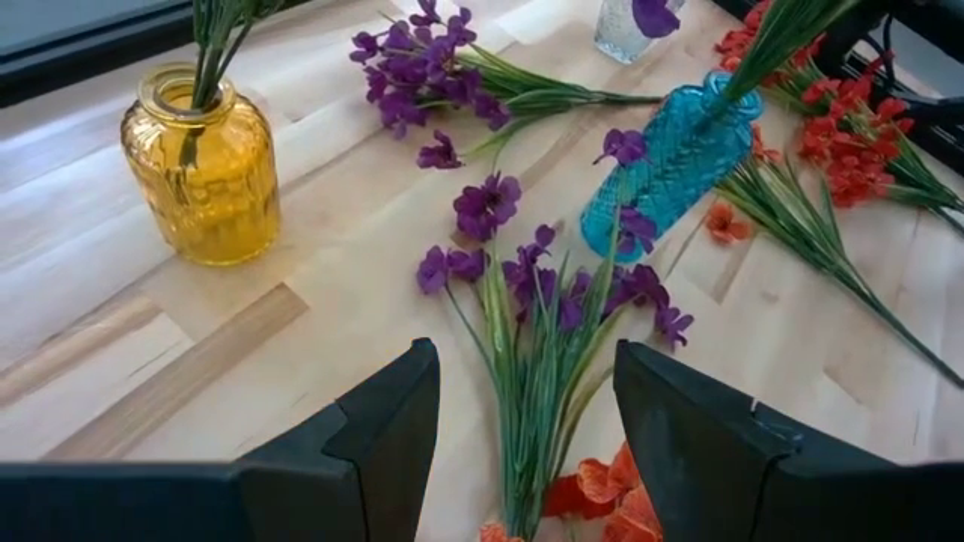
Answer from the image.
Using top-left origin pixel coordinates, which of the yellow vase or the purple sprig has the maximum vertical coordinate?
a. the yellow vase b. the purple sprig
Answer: b. the purple sprig
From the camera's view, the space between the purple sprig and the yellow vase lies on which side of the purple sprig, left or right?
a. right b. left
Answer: b. left
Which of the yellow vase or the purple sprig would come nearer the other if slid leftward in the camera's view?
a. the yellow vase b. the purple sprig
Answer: b. the purple sprig
